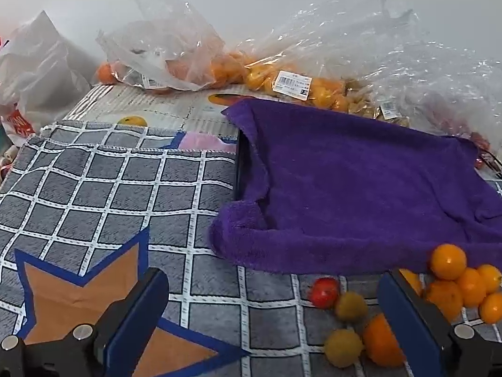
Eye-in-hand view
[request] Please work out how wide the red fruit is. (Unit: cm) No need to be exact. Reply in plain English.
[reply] I'd say 2 centimeters.
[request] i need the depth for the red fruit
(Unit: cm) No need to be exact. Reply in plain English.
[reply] 20 centimeters.
